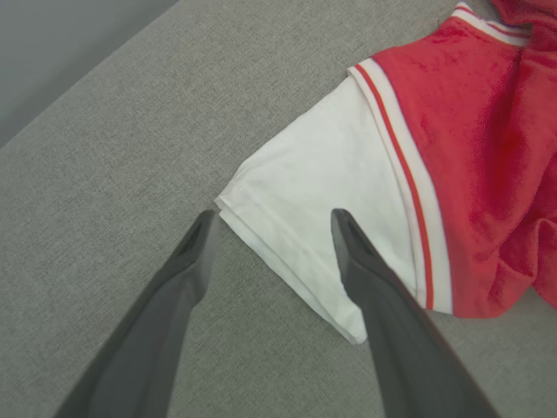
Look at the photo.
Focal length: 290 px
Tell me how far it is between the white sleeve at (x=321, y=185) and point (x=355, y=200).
Around 0.023 m.
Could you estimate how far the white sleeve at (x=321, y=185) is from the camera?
Depth: 0.179 m.
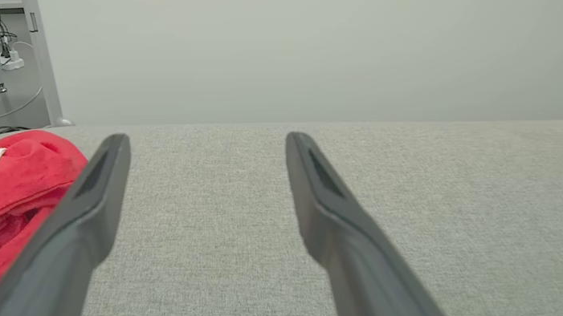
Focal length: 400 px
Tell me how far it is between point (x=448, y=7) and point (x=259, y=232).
Around 0.559 m.
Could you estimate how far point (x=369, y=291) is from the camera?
Depth: 0.070 m.
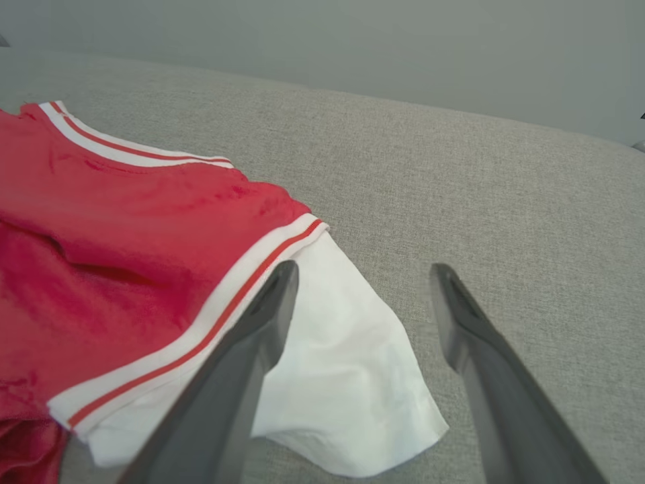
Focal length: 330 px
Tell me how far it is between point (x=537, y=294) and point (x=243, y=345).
Around 0.181 m.
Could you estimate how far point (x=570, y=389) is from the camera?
Depth: 0.156 m.
